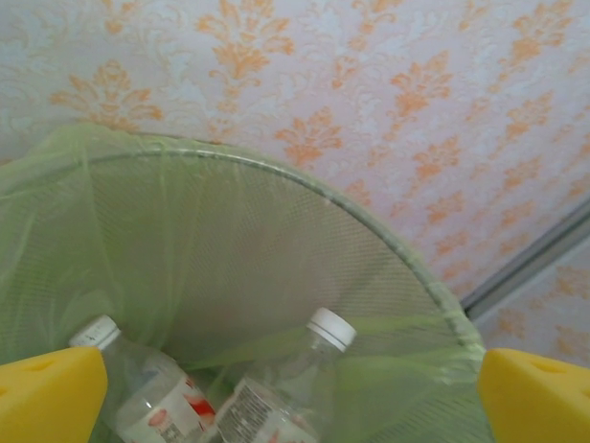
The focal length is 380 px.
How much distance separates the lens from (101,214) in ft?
0.692

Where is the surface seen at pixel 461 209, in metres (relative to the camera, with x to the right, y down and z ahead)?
(0.197, -0.014, 0.451)

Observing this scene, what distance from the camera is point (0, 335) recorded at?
183mm

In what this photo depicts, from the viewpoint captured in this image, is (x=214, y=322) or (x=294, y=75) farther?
(x=214, y=322)

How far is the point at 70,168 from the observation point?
18.4cm

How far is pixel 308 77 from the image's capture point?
25.1 centimetres

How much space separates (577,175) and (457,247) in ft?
0.551

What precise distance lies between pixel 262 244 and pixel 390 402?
13.6 centimetres

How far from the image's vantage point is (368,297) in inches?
10.35

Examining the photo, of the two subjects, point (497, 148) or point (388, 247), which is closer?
point (388, 247)

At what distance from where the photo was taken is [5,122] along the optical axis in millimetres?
208

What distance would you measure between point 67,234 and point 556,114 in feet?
1.413

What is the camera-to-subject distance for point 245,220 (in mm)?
272

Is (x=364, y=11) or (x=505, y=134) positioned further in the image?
(x=505, y=134)

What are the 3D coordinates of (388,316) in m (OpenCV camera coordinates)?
(0.062, 0.063, 0.250)

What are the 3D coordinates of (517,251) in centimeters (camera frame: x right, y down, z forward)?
(35.9, 4.9, 61.1)

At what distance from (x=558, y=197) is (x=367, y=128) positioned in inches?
14.36

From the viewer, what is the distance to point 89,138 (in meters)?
0.201

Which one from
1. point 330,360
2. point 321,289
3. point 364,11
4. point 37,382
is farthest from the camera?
point 321,289

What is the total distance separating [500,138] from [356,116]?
0.572 feet

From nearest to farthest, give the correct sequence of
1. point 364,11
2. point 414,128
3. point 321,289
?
point 364,11, point 321,289, point 414,128

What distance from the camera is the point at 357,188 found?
35.7cm

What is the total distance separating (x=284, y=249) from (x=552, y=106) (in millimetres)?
293
